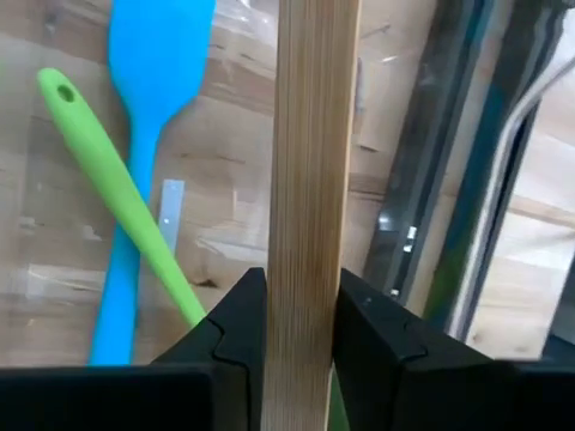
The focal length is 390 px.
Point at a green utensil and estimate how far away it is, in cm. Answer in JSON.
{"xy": [117, 205], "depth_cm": 15.6}
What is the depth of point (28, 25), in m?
0.150
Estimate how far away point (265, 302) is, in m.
0.083
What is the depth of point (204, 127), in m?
0.181
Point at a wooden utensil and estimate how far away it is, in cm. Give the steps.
Position in the image: (313, 143)
Edge pixels: (269, 213), (343, 217)
Apparent span = √((343 − 269)² + (217 − 213)²) = 74 px
Real span ≈ 1.6 cm
Distance = focal length × real span ÷ apparent span = 390 × 1.6 ÷ 74 = 8.4 cm
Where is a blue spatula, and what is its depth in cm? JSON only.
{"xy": [145, 143], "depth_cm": 16.7}
